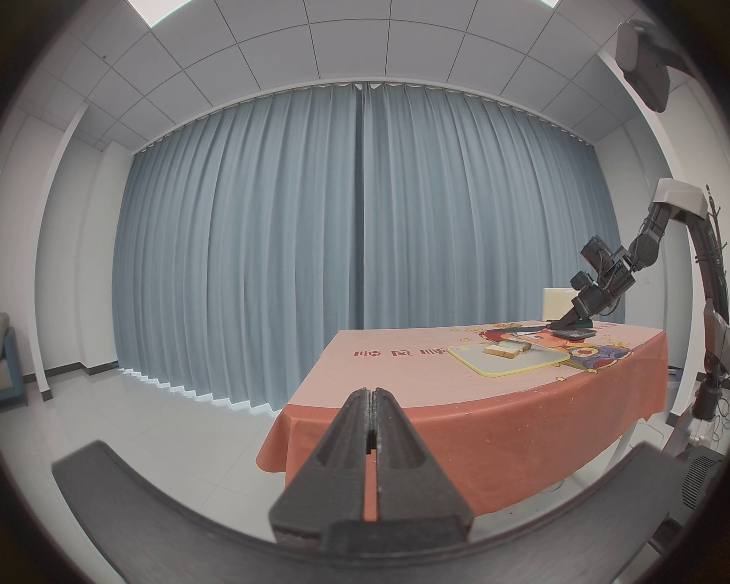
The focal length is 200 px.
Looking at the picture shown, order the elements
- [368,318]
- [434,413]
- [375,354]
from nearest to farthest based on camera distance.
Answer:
1. [434,413]
2. [375,354]
3. [368,318]

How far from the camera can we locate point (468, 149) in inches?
50.34

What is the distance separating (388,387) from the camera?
308mm

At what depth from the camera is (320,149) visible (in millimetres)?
1289

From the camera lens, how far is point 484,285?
130.2cm

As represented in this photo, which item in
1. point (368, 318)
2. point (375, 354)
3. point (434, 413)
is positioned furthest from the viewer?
point (368, 318)

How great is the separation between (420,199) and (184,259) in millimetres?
1937

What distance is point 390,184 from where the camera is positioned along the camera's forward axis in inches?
50.15

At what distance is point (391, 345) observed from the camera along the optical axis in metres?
0.566

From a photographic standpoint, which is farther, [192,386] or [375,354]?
[192,386]

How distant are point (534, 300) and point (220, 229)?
2.565 meters

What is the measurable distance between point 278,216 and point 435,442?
1.509m

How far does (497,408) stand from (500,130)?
7.253 ft

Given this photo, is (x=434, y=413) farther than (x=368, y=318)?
No

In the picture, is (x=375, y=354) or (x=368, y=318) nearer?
(x=375, y=354)

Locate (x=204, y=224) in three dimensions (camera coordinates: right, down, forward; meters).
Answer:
(-1.303, -0.561, 1.310)

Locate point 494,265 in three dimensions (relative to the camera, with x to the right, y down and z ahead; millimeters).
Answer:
(972, -201, 1299)

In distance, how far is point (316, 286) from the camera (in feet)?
4.237

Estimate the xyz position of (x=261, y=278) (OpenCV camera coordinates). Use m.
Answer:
(-0.731, -0.101, 1.324)

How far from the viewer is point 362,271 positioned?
1.279 meters

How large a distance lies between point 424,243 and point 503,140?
4.373 ft

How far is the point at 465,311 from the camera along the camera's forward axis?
4.263 feet

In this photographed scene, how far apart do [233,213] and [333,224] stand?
0.829 m
